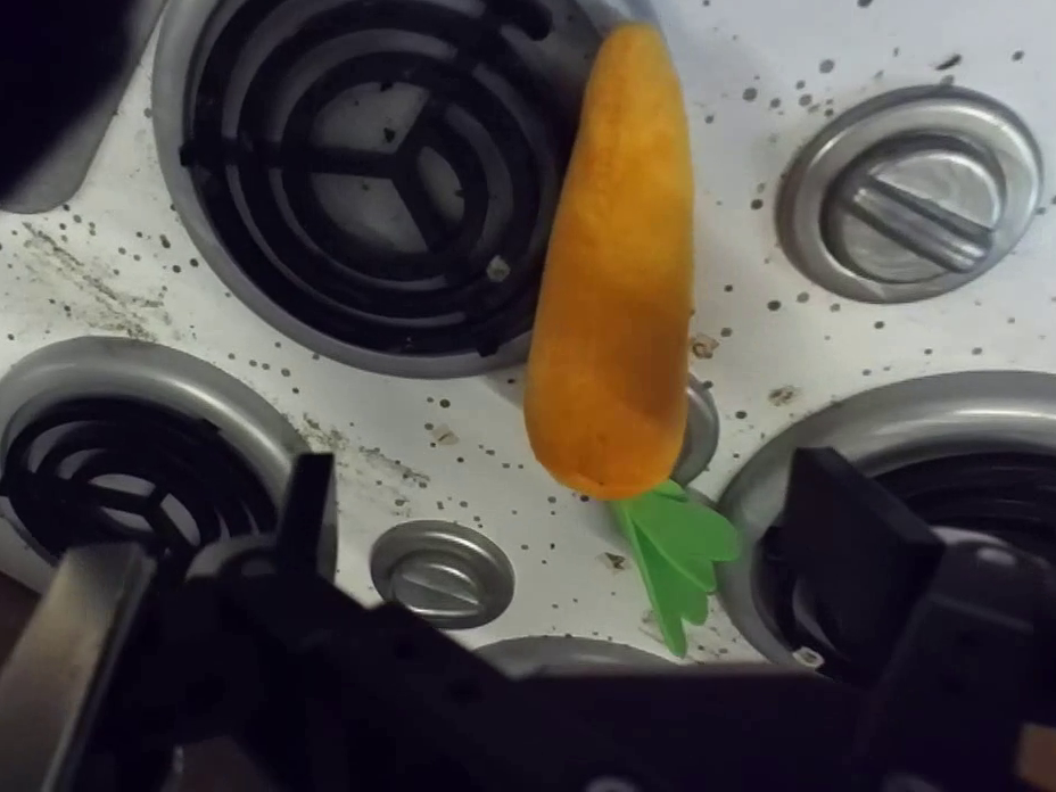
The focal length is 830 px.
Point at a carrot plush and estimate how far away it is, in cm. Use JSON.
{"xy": [611, 327], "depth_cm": 16.8}
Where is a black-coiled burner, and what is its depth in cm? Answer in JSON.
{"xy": [121, 469], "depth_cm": 29.9}
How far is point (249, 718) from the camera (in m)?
0.099
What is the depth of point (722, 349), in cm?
22.7
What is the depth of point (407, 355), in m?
0.243
